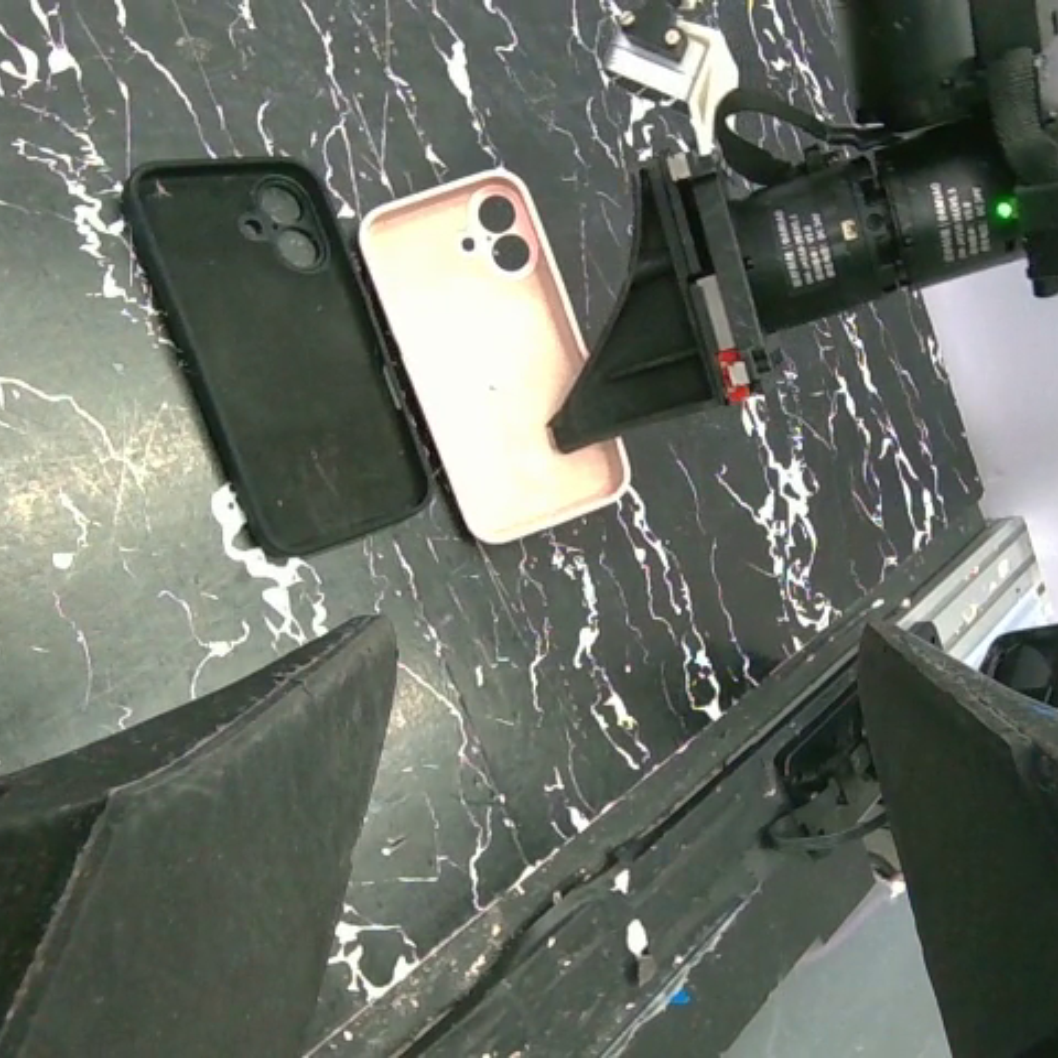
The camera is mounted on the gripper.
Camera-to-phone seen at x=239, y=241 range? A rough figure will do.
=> Roughly 33 cm.
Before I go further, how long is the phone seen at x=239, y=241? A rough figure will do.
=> Roughly 15 cm.
